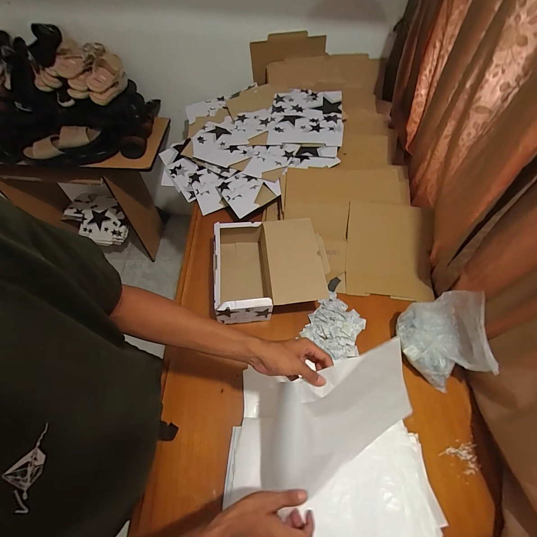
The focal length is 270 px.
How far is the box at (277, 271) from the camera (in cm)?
79.7
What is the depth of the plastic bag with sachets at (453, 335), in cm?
66.2
